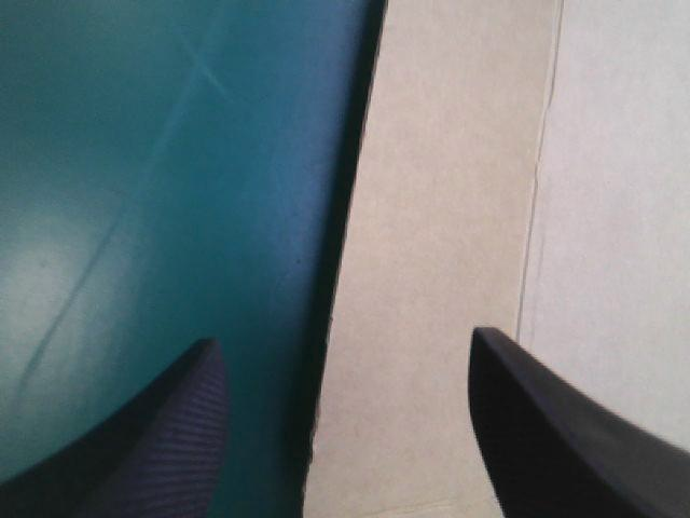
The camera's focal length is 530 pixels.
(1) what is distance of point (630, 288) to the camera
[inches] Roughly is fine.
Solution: Maybe 10 inches.
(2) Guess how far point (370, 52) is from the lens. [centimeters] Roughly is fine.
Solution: I'd say 25 centimeters.
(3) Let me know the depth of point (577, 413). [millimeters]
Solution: Somewhere near 81 millimeters.
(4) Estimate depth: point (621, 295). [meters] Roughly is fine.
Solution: Around 0.25 meters.
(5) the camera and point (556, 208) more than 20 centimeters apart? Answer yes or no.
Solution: Yes
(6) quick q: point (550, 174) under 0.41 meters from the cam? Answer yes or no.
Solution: Yes
